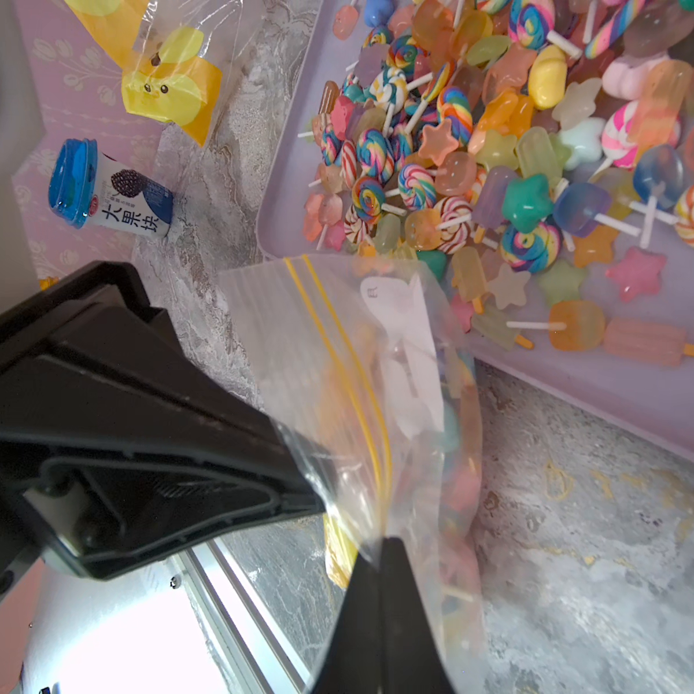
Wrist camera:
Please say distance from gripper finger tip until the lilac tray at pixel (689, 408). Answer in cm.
I'd put it at 13.4 centimeters.
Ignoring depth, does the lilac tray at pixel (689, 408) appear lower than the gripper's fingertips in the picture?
No.
